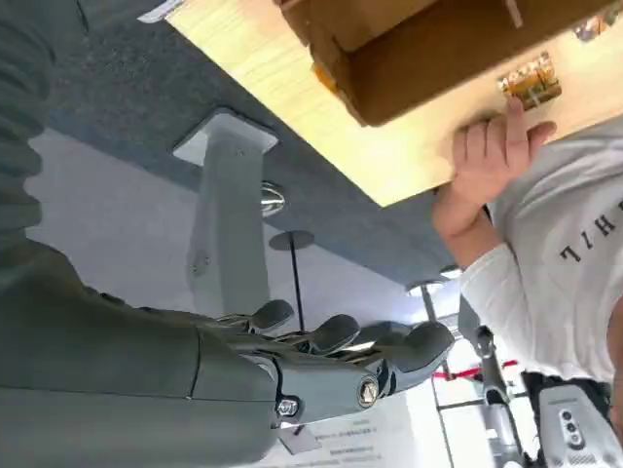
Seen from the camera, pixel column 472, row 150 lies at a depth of 51 cm.
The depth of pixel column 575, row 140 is 77 cm.
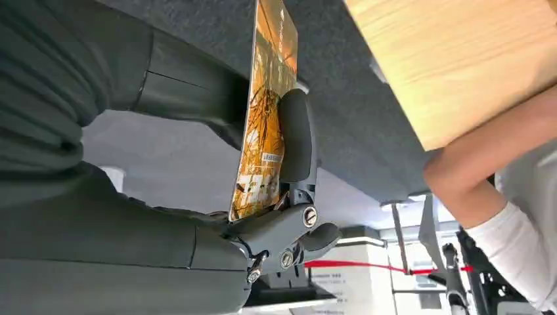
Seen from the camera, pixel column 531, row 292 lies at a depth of 57 cm.
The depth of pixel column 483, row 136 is 44 cm.
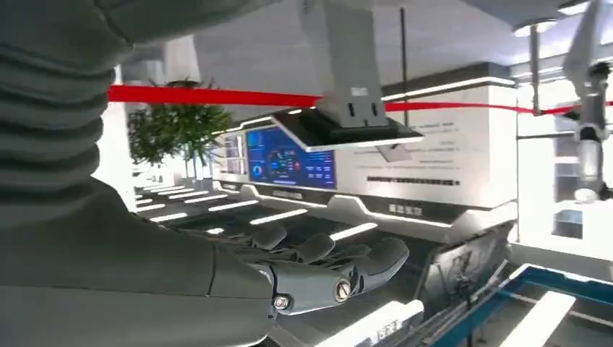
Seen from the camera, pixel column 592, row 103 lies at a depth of 136 cm.
